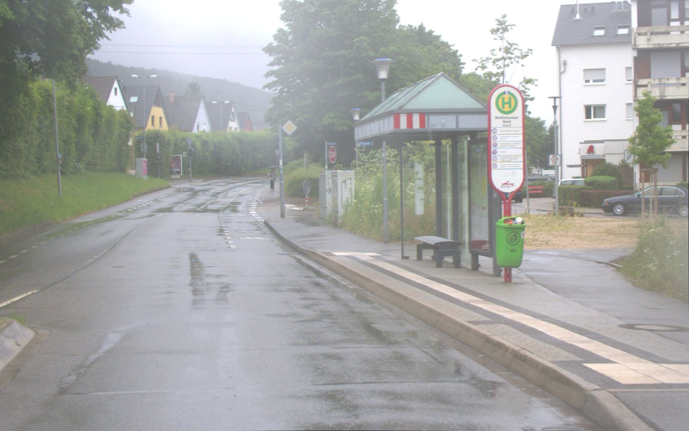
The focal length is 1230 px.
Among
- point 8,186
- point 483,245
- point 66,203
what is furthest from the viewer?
point 66,203

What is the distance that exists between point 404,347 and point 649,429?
4.59 meters

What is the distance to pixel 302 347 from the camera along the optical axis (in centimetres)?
1155

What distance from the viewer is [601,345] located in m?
10.8

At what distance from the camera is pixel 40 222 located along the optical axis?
4109 centimetres

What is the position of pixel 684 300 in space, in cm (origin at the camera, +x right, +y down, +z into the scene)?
(448, 117, 1608)

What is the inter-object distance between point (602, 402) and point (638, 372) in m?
1.12

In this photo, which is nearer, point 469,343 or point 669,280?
point 469,343

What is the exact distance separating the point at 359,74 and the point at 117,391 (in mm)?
60654

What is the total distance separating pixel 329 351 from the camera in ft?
37.4

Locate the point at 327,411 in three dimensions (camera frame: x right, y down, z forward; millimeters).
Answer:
(-103, 1374, 8504)

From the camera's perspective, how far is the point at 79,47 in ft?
116

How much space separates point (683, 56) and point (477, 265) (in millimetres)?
46636

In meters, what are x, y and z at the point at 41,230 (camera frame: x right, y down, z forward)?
(-9.90, 0.63, 40.39)

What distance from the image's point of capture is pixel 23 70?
121ft

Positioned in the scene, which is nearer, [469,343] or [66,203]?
[469,343]

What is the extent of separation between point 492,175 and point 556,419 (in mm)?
11224

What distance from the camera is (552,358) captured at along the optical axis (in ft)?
32.7

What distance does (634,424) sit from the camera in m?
7.60

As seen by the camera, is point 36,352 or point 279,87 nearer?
point 36,352

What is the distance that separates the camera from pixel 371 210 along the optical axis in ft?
107

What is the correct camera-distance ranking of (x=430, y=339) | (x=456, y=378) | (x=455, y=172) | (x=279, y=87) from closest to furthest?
(x=456, y=378), (x=430, y=339), (x=455, y=172), (x=279, y=87)

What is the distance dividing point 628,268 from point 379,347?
34.9ft
